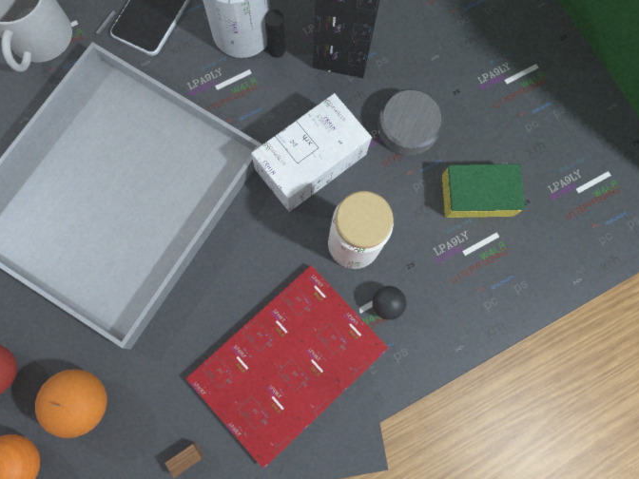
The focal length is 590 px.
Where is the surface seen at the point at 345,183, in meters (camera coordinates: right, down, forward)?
(0.035, -0.075, 0.791)

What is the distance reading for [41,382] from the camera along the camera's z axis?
724 millimetres

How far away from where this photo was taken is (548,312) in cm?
76.1

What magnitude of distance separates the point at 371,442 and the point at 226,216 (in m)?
0.34

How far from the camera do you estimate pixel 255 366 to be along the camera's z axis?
2.369 feet

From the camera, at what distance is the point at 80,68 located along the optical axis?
0.79 meters

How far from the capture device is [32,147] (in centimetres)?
78.5

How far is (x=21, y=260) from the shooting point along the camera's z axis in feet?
2.47

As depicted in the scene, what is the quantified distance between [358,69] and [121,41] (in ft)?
1.10

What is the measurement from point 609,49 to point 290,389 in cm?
63.3

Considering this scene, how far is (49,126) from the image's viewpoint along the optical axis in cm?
79.2

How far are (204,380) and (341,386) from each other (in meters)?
0.17

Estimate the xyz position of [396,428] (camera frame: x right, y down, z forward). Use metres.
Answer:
(0.174, 0.429, 1.331)

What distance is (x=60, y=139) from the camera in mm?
789

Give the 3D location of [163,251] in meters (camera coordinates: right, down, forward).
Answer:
(-0.203, 0.015, 0.760)

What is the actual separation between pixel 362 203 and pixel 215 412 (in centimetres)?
31.1

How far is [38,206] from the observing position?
0.77m

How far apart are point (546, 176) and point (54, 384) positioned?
2.209ft
